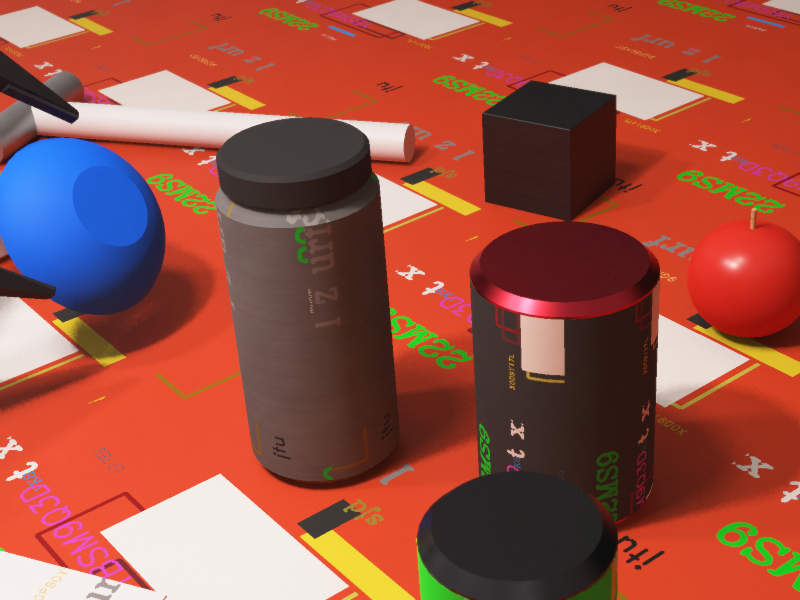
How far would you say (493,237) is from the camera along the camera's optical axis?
30.92 inches

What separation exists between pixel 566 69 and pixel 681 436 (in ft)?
1.52

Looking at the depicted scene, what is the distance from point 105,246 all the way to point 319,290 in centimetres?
16.5

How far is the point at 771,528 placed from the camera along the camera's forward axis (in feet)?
1.80

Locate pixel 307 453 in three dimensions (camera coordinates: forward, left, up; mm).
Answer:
(580, 40, -66)

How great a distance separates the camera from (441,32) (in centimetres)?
110.0

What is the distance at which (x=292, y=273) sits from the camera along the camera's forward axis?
536mm

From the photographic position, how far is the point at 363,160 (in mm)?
535

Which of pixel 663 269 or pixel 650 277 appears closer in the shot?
pixel 650 277

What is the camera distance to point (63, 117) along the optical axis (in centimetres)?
68.7

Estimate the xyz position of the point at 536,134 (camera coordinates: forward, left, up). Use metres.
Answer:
(0.781, -0.079, 0.095)

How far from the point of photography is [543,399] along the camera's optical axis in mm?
519

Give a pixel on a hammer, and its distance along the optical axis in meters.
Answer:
(165, 125), 0.917 meters

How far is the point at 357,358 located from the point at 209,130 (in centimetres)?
38.6

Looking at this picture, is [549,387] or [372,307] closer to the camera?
[549,387]

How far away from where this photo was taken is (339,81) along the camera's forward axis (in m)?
1.02

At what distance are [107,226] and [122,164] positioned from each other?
0.04 meters

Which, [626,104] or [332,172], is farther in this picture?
[626,104]

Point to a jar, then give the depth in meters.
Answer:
(309,296), 0.541 meters
